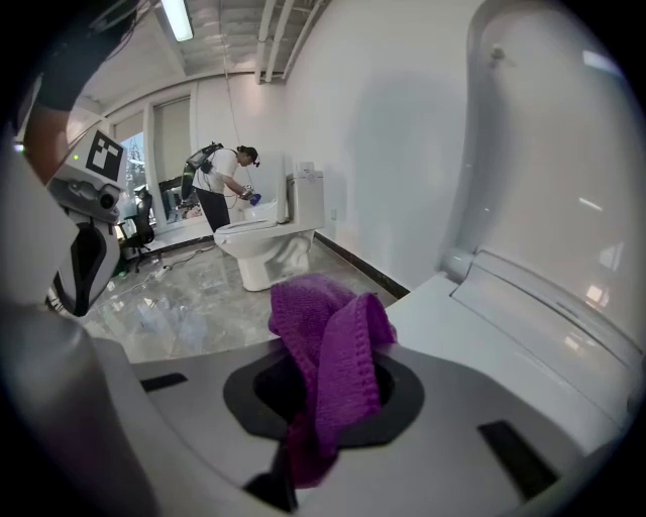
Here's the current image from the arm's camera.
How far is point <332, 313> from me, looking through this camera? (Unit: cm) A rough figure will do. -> 10
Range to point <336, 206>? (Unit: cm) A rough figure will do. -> 128
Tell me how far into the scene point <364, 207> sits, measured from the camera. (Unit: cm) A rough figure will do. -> 96
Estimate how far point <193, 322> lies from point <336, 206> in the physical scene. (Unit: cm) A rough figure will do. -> 133
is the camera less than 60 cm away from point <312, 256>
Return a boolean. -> false
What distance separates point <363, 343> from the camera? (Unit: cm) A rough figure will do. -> 7
